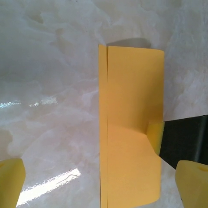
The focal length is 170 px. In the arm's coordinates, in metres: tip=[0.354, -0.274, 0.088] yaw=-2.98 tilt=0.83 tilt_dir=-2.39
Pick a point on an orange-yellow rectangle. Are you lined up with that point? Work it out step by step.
Orange-yellow rectangle: at (132, 125)
Spot straight below the gripper: (44, 142)
Error right in the image ≈ 0.115 m
Error up in the image ≈ 0.004 m
Image right, in the arm's axes = (cos(yaw), sin(yaw)) = (cos(-2.98), sin(-2.98)) = (-0.987, -0.161)
Image up, in the arm's axes = (-sin(yaw), cos(yaw)) = (0.161, -0.987)
Move = error right × image right + error up × image up = 0.115 × (-0.987, -0.161) + 0.004 × (0.161, -0.987) = (-0.113, -0.022) m
New position = tip + move = (0.354, -0.274) + (-0.113, -0.022) = (0.241, -0.296) m
Length of the move = √((-0.113)² + (-0.022)²) = 0.115 m
Lined up (within 0.02 m)? 0.115 ≥ 0.02, so no
